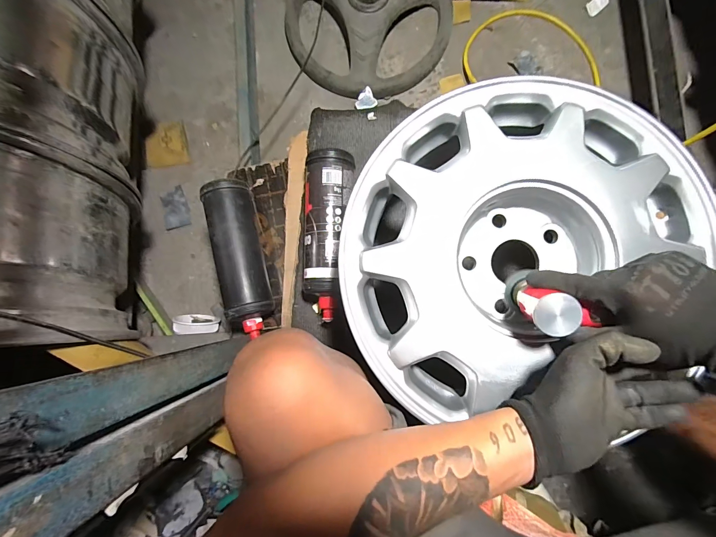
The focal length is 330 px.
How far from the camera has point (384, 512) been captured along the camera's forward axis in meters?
0.23

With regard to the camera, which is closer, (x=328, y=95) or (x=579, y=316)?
(x=579, y=316)

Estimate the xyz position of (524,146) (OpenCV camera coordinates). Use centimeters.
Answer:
(19.1, -14.0, 38.0)

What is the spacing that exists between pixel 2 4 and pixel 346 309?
514mm

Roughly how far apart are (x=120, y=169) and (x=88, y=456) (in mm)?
455

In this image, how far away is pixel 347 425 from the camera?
0.971 feet

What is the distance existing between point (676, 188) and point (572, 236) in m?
0.12

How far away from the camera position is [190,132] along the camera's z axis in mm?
833

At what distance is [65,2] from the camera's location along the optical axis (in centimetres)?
43.6

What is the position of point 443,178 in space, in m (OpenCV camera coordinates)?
(0.098, -0.103, 0.383)

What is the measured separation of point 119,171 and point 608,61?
3.580ft

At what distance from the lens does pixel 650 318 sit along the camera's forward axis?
0.877 ft

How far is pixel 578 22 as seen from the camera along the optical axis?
83.4 centimetres

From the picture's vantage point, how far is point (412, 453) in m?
0.26

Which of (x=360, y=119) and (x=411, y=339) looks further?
(x=360, y=119)

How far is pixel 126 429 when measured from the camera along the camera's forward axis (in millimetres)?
279

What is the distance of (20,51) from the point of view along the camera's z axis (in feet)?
1.28

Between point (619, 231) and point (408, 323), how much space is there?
25.2 cm

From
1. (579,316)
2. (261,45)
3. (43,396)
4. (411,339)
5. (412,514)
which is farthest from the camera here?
(261,45)

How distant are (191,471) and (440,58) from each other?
3.375 feet

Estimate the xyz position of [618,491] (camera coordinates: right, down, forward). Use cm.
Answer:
(54.3, 46.5, 69.1)

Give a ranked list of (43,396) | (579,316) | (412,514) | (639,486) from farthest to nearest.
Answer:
(639,486), (579,316), (412,514), (43,396)

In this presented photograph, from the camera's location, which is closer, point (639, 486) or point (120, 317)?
point (120, 317)
